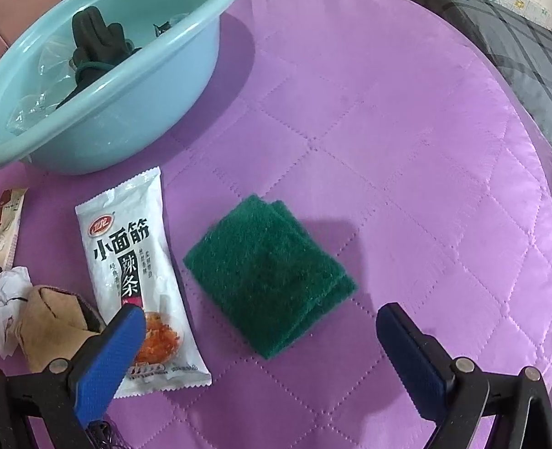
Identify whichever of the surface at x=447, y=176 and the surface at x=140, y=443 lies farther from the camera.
the surface at x=447, y=176
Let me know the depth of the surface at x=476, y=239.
around 15.1 cm
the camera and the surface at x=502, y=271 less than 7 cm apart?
no
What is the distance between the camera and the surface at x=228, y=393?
around 13.5 cm
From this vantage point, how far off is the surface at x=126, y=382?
around 12.4 cm
